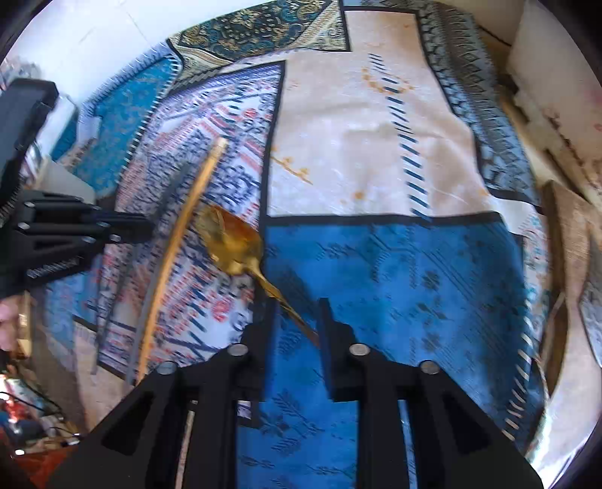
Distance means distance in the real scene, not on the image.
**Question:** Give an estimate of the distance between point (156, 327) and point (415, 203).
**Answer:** Approx. 20.5 cm

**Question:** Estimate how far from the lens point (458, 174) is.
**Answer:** Approx. 12.9 cm

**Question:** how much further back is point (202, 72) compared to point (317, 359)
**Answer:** Approx. 10.5 cm

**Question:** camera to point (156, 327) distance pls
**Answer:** Approx. 14.7 cm

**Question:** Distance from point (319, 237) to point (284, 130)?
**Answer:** Approx. 9.2 cm

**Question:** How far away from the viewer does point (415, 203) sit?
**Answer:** Approx. 13.6 cm

